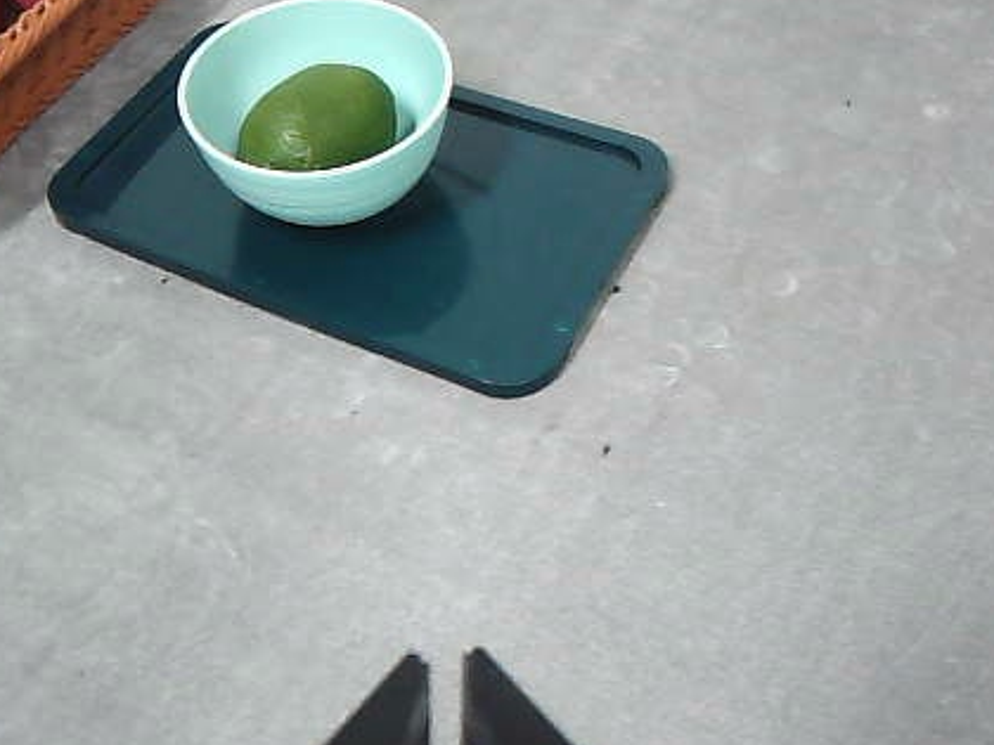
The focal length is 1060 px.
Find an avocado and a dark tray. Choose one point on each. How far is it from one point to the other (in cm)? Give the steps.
Avocado: at (320, 117), depth ≈ 45.4 cm
Dark tray: at (493, 249), depth ≈ 48.2 cm
Difference in the image plane ≈ 9.1 cm
Depth difference = 48.2 − 45.4 = 2.8 cm
Distance = √(difference in the image plane² + depth difference²) = √(9.1² + 2.8²) = 9.5 cm
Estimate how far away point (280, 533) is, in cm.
40.9
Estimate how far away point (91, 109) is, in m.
0.557
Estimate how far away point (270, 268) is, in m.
0.483
